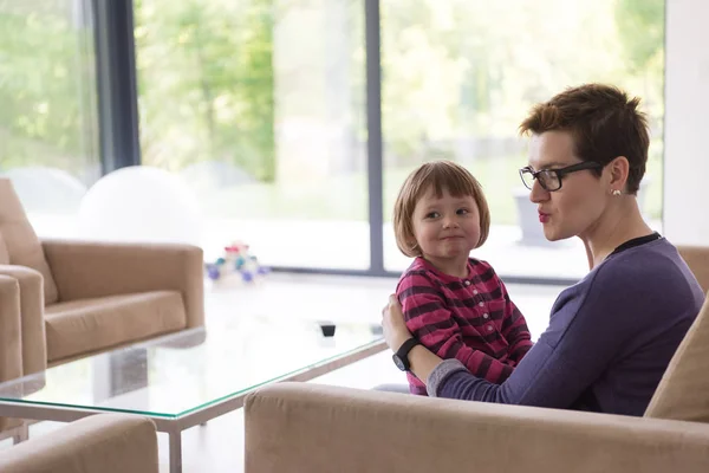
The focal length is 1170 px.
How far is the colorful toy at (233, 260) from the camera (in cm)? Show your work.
Opposite edges: (205, 269), (268, 269)
Real size ~ 37.3 cm
Size in the image = 268 - 205 = 63 px
Distance from the camera = focal length * real size / size in the image = 1170 * 37.3 / 63 = 692.7 cm
